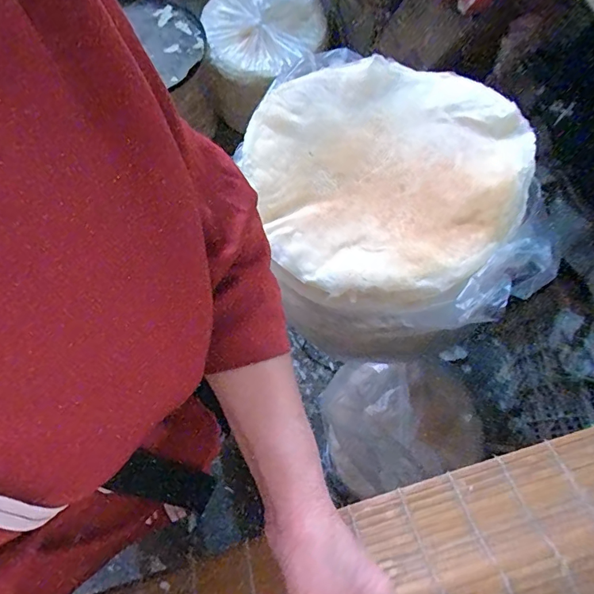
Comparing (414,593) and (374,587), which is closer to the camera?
(374,587)

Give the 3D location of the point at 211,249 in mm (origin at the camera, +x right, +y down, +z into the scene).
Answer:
(-57, -32, 292)

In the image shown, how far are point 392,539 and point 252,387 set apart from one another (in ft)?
0.697

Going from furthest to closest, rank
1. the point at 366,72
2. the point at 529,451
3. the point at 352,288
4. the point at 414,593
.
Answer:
the point at 366,72
the point at 352,288
the point at 529,451
the point at 414,593

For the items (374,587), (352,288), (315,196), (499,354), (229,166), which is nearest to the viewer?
(374,587)

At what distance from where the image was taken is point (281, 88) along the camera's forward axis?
2.019ft

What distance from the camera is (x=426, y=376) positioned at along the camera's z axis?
4.019 ft

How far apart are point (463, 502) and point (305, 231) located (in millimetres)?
343

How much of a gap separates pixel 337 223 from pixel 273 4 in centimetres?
103.8

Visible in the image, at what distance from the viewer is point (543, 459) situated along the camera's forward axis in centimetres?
40.9

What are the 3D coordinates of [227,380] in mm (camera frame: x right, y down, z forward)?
(-47, 58, 303)

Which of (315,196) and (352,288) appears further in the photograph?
(315,196)

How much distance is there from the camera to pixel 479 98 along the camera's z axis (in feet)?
1.894

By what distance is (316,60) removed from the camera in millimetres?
660

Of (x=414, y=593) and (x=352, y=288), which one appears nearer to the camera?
(x=414, y=593)

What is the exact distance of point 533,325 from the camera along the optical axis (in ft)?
3.437

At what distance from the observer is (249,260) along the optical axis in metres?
0.303

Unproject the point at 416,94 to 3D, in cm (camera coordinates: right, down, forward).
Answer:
(17.5, -29.8, 64.5)

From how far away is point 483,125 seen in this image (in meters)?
0.561

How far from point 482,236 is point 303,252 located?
212mm

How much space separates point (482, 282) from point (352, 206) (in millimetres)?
190

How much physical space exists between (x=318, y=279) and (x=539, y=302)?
71.4 cm

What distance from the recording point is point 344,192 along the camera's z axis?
590 millimetres
